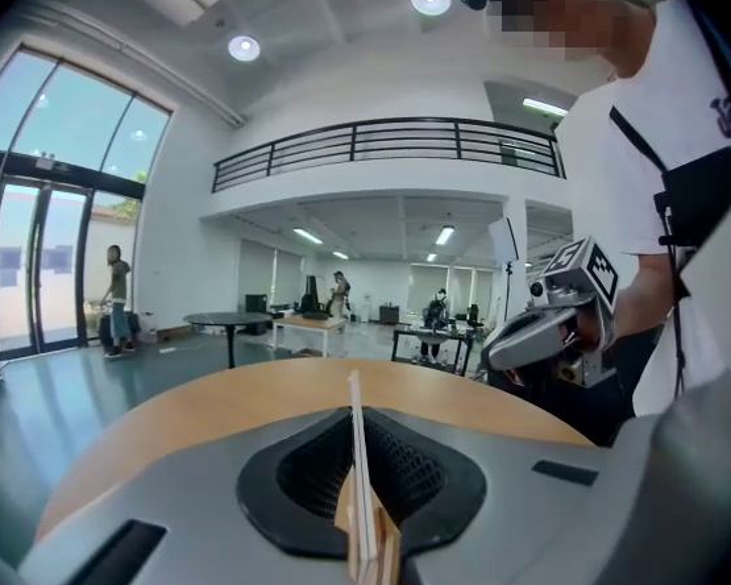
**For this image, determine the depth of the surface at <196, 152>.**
2.731 m.

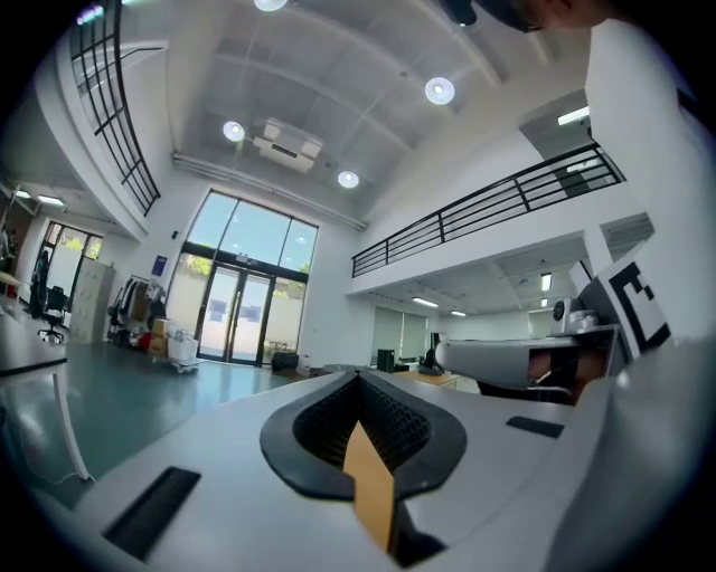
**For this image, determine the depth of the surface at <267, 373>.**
3.351 m.

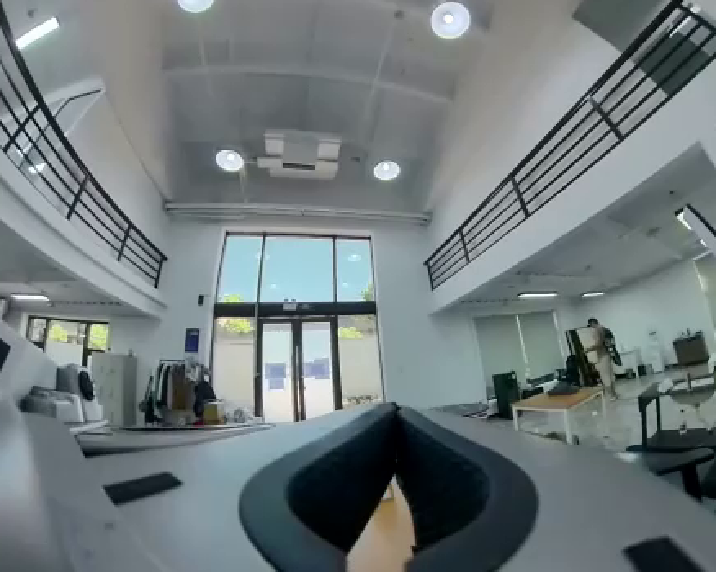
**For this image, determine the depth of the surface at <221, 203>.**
4.864 m.

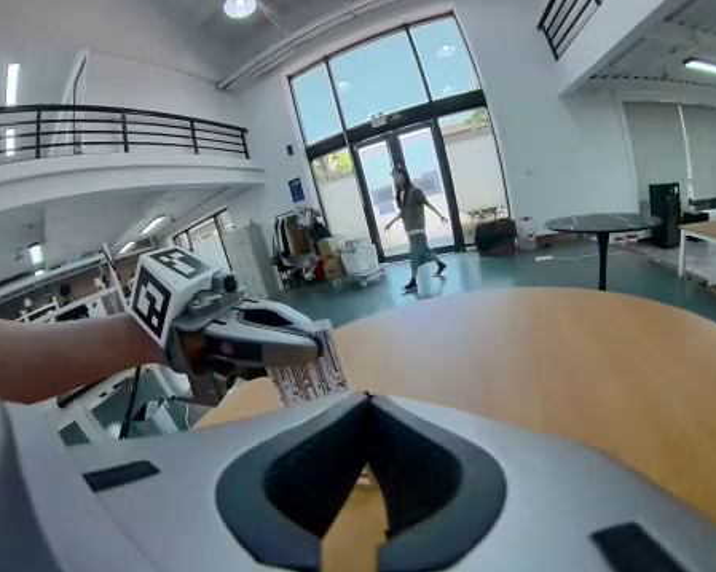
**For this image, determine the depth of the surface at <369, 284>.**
3.758 m.

